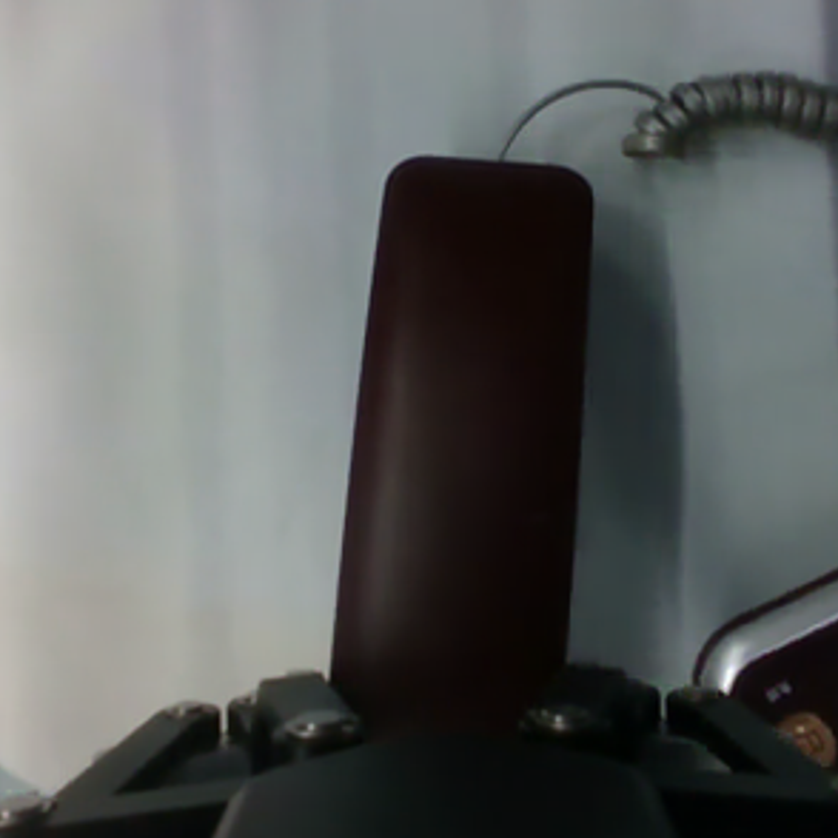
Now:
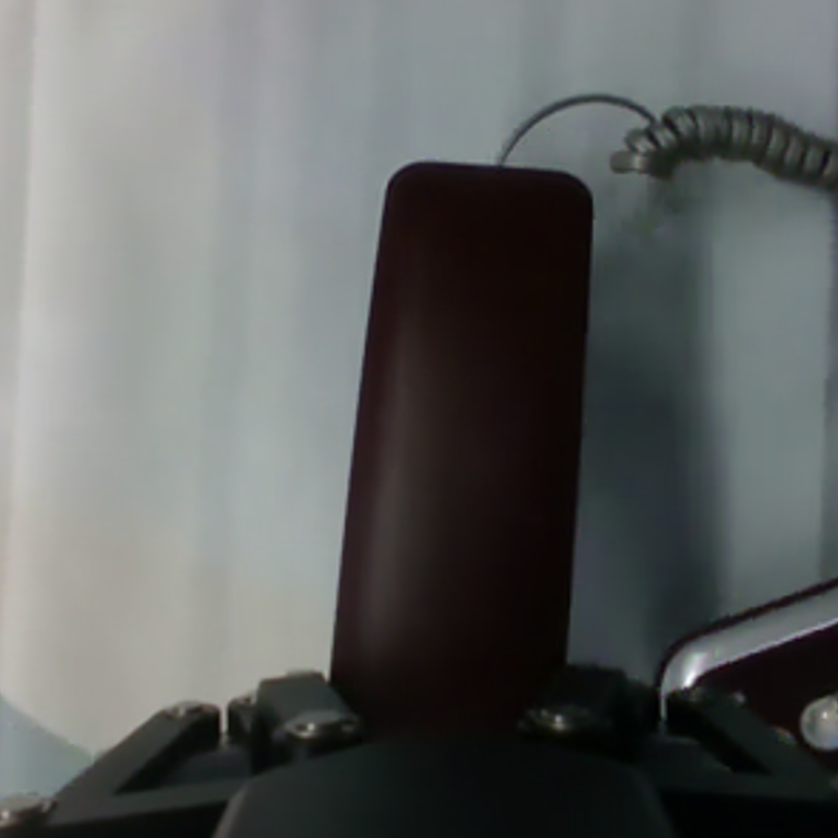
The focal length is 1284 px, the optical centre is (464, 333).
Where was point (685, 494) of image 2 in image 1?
[703, 477]
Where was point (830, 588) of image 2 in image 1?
out of view
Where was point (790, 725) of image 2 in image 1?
out of view
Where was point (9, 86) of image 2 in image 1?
out of view
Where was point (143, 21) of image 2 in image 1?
[81, 35]
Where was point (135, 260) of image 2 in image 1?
[96, 289]
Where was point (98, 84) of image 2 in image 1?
[39, 106]
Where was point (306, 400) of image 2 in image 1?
[292, 418]
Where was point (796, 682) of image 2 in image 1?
out of view
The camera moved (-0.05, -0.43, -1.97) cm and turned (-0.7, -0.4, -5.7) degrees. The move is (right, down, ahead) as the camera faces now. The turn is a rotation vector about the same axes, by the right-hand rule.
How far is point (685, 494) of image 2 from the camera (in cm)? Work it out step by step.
In image 1: (703, 477)
Lens distortion: small
With the camera's turn undone = (703, 477) rotated by (0.7, 0.4, 5.7) degrees = (697, 485)
Parallax in x = 697 - 685 = 12 px
Pixels from centre = 697 - 464 = 233 px
Depth = (focal length * move right - pixels from centre * move ahead) / parallax = (1284 * (-0.05) - 233 * (-1.97)) / 12 = (-64.2 - (-459.01)) / 12 = 394.81 / 12 = 32.9 cm
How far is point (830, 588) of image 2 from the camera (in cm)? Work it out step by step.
In image 1: out of view, so can't triangulate
Estimated depth ≈ 30.2 cm
